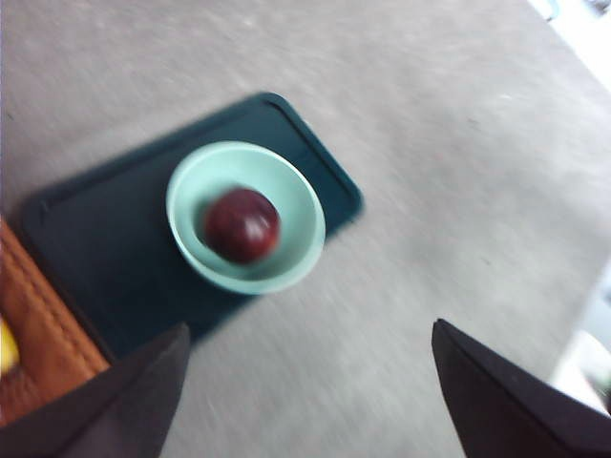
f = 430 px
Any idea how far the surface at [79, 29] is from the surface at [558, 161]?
about 61.0 centimetres
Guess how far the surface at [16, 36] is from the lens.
about 37.8 centimetres
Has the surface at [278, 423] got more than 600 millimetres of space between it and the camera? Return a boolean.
false
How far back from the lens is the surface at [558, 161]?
about 61.8 centimetres
